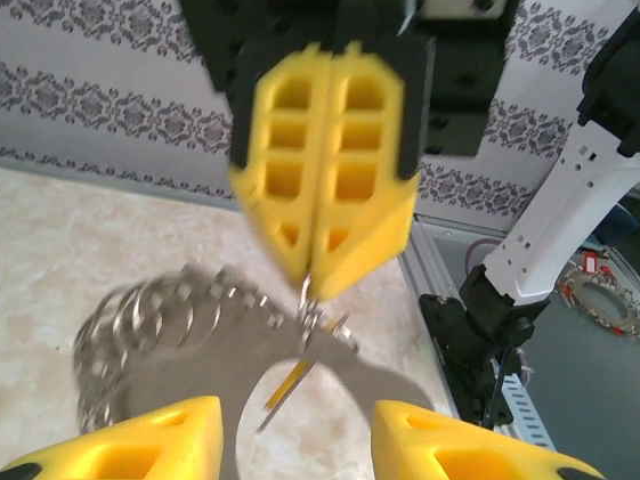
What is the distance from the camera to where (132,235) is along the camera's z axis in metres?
0.577

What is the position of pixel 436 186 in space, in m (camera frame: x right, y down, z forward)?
(0.207, -0.095, 0.819)

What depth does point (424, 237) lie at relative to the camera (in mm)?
805

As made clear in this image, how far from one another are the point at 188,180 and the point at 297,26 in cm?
65.3

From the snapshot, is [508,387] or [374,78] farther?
[508,387]

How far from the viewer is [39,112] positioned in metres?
0.638

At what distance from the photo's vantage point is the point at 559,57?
688 mm

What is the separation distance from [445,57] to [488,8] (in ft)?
0.057

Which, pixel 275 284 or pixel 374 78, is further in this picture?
pixel 275 284

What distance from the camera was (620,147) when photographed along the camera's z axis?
37.6cm

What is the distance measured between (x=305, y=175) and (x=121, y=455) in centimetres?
7.6

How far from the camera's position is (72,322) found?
1.496 feet

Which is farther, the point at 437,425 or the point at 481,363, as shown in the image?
the point at 481,363

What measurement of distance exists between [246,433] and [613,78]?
1.451 feet

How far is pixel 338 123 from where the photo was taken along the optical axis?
0.388 ft

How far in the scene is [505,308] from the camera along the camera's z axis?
1.656 feet

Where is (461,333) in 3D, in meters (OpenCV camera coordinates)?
(0.179, 0.119, 0.575)

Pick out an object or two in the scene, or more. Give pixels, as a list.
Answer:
- key (289,381)
